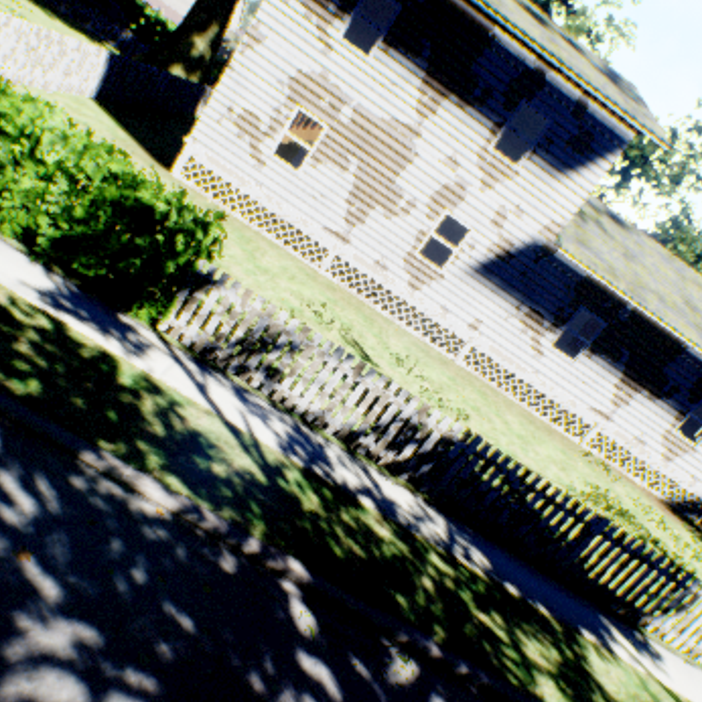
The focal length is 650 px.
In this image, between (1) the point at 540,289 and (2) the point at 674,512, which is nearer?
(1) the point at 540,289

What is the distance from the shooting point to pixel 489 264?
19.2 metres

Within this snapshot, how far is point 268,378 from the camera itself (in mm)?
9618

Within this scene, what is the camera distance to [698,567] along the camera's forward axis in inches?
663

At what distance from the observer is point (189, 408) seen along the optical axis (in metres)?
7.87

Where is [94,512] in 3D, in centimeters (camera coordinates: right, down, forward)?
(-224, 142, 560)

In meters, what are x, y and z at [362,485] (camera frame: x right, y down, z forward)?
(0.16, 1.88, 8.90)

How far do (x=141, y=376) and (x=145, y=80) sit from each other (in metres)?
20.3

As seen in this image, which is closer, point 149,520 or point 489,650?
point 149,520

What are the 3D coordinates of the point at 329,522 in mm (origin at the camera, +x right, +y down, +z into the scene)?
(-242, 2027, 7557)

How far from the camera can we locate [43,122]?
8.53m

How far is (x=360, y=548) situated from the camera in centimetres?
746

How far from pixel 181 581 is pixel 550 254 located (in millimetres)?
16123

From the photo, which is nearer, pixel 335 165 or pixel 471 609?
pixel 471 609

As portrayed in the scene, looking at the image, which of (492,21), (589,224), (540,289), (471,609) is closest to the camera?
(471,609)

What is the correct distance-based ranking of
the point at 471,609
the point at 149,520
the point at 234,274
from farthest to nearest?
the point at 234,274, the point at 471,609, the point at 149,520

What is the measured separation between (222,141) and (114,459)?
14.1 metres

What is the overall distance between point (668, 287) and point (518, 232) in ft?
19.0

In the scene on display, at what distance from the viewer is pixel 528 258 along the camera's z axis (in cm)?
1913

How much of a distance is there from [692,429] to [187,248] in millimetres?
22041

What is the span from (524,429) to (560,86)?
30.6 feet

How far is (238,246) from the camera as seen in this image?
649 inches

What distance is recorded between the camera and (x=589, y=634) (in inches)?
362
